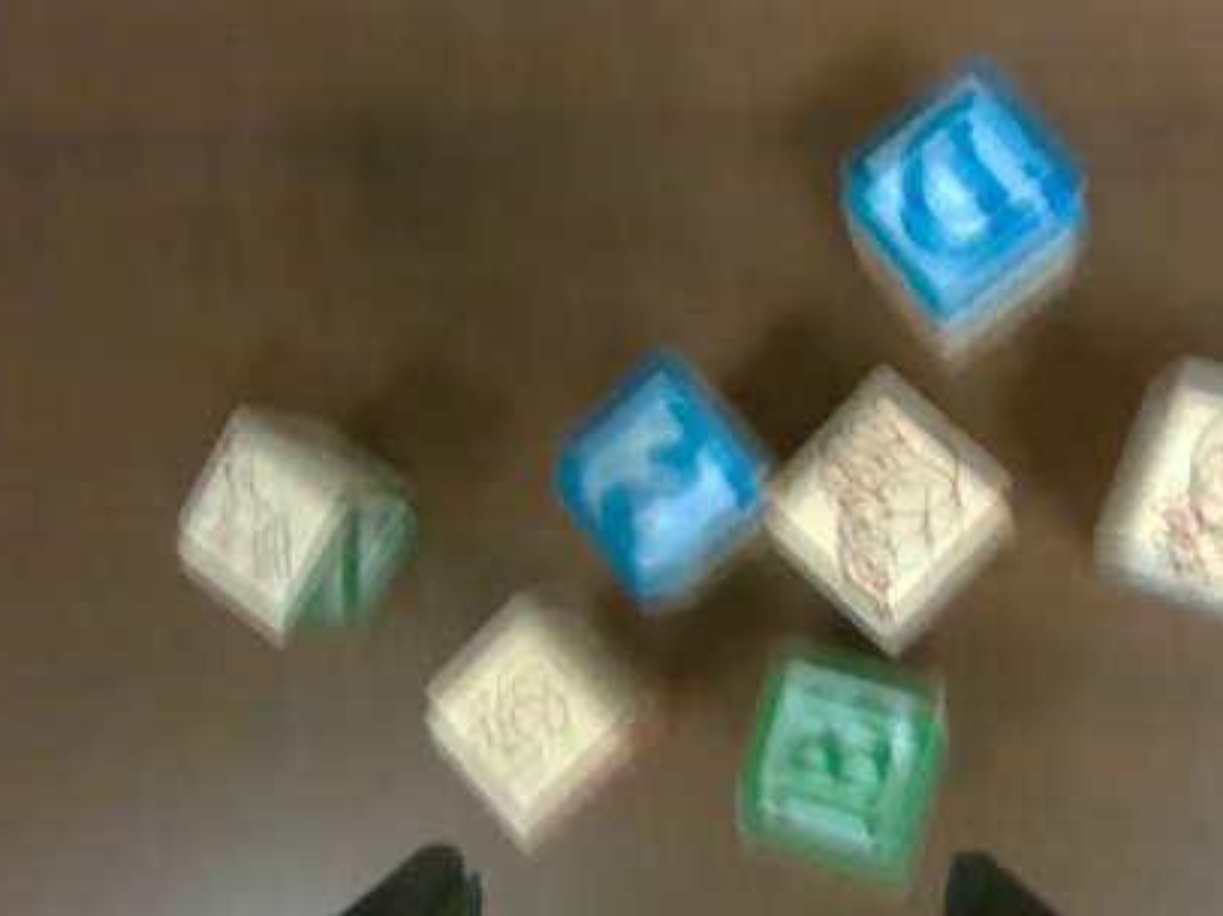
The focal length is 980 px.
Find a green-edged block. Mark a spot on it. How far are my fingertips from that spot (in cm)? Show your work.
Where the fingertips would meet: pixel (697, 898), depth ≈ 9.5 cm
Green-edged block: pixel (844, 757), depth ≈ 16.7 cm
Ahead = object depth − fingertip depth = 16.7 − 9.5 = 7.2 cm
Right of the fingertips ≈ 2.5 cm
Down from the fingertips ≈ 0.2 cm
Total distance = √(ahead² + right² + down²) = √(7.2² + 2.5² + 0.2²) = 7.6 cm
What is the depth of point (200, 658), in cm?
23.6
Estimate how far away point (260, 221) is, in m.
0.235
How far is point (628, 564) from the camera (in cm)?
17.7
